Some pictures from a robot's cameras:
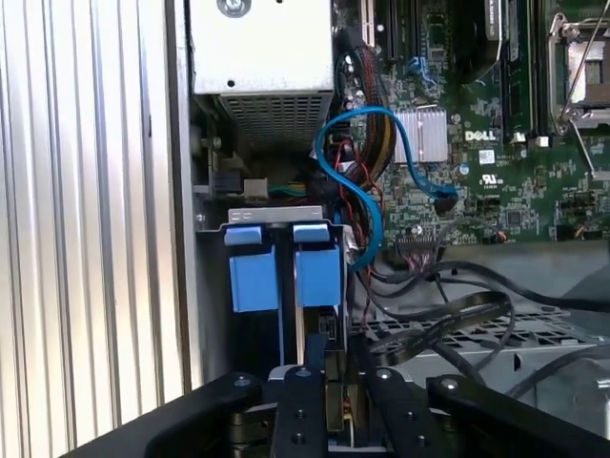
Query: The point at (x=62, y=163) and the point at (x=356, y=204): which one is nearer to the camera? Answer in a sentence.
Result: The point at (x=356, y=204) is nearer.
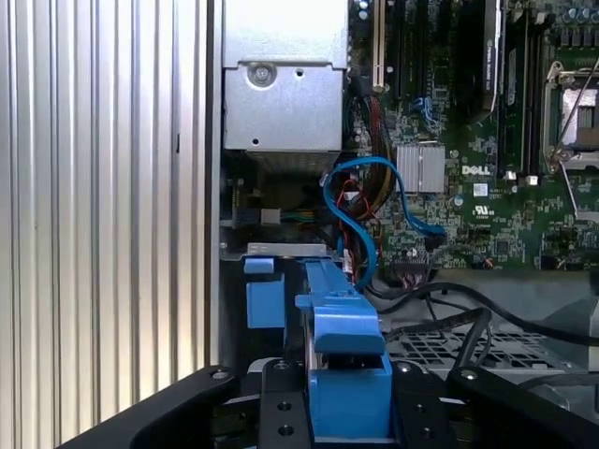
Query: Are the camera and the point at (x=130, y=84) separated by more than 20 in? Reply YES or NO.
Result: NO.
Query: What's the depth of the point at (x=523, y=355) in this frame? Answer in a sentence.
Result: Its depth is about 12 in.
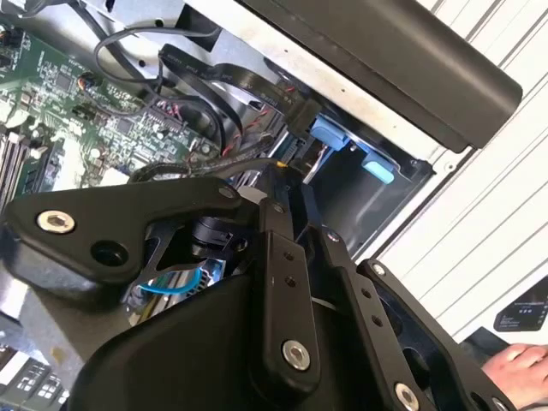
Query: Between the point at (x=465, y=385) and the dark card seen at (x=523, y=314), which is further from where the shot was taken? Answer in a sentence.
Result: It's the dark card seen at (x=523, y=314).
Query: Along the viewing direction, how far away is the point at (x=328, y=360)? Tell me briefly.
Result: 3 in.
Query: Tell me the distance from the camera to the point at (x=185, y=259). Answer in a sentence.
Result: The point at (x=185, y=259) sits about 4 in away.
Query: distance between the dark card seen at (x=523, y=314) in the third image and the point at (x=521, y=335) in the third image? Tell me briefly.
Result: Estimated: 2 in.
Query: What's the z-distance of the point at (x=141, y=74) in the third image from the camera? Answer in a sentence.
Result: Its depth is about 11 in.
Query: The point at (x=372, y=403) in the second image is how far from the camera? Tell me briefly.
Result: About 4 in from the camera.
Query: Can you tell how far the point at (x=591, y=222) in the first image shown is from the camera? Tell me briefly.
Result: Depth: 13 in.
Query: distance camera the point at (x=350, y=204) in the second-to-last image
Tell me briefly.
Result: Looks like 12 in.
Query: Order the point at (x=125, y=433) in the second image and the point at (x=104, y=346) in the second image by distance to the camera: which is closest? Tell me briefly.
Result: Looks like the point at (x=125, y=433) in the second image.
